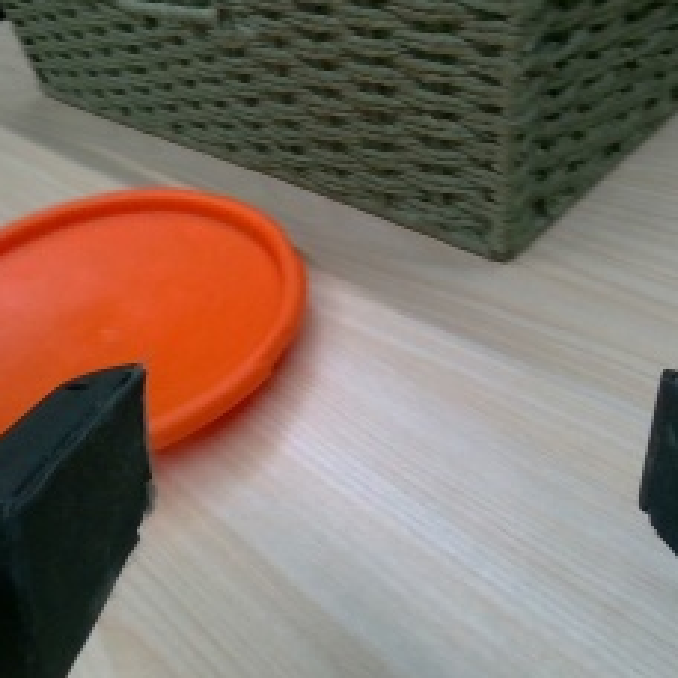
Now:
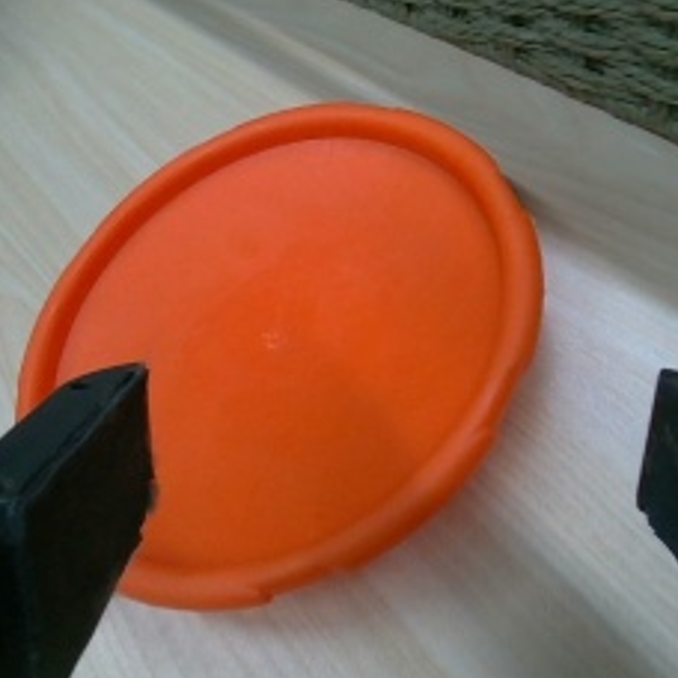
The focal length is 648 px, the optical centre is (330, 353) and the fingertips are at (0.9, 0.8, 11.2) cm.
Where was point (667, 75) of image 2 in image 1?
[380, 175]
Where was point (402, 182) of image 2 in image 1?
[216, 238]
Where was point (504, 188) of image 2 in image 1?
[288, 244]
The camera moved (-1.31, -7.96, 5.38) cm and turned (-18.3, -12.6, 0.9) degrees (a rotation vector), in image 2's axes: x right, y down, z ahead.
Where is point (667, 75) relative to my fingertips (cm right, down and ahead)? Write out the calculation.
Match in image 1: (380, 175)
Lens distortion: small
Without the rotation = (380, 175) rotated by (18.3, 12.6, -0.9) degrees = (545, -97)
Parallax in y = -97 - 75 = -172 px
Pixels from centre = -97 - 353 = -450 px
Depth = (focal length · move down - pixels from centre · move ahead) / parallax = (648 · (-7.96) - (-450) · 5.38) / (-172) = (-5158.08 - (-2421)) / (-172) = -2737.08 / (-172) = 15.9 cm
Right of the camera ≈ 8.4 cm
Down from the camera ≈ -6.9 cm
Offset = (right, down, depth) - fingertips = (8.4, -6.9, 15.9) - (0.9, 0.8, 11.2) = (7.5, -7.7, 4.7) cm
Between the fingers? no
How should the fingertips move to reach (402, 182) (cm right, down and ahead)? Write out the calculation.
Match in image 1: (216, 238)
Lens distortion: small
Without the rotation = (216, 238) rotated by (18.3, 12.6, -0.9) degrees = (352, 7)
Parallax in y = 7 - 182 = -175 px
Pixels from centre = 7 - 353 = -346 px
Depth = (focal length · move down - pixels from centre · move ahead) / parallax = (648 · (-7.96) - (-346) · 5.38) / (-175) = (-5158.08 - (-1861.48)) / (-175) = -3296.6 / (-175) = 18.8 cm
Right of the camera = (x - centre x) · depth / focal length = (402 - 330) · 18.8 / 648 = 2.1 cm
Down from the camera = (y - centre y) · depth / focal length = (182 - 353) · 18.8 / 648 = -5.0 cm
Offset = (right, down, depth) - fingertips = (2.1, -5.0, 18.8) - (0.9, 0.8, 11.2) = (1.2, -5.8, 7.6) cm
Between the fingers? no
